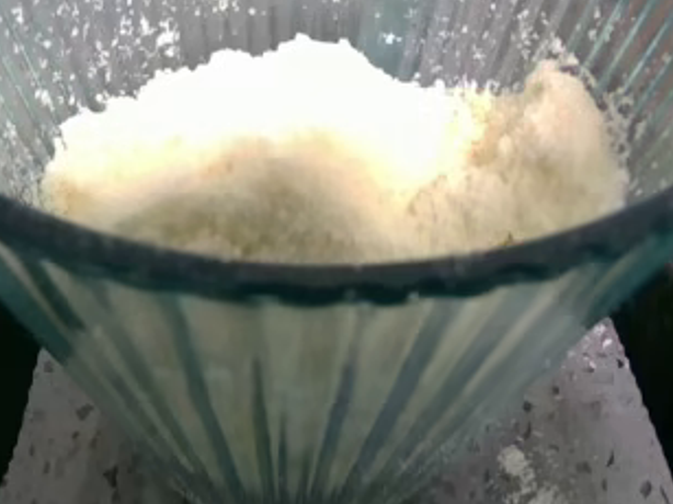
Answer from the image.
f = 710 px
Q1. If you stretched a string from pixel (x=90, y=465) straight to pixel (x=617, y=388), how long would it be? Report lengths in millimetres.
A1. 108 millimetres.

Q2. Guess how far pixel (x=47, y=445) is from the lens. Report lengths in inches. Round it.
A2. 5 inches.

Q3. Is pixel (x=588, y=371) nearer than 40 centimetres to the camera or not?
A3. Yes.

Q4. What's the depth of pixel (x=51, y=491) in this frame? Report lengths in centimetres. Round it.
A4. 13 centimetres.

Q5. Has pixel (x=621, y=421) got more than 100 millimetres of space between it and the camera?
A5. Yes.

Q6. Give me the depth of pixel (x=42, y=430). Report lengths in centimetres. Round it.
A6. 14 centimetres.

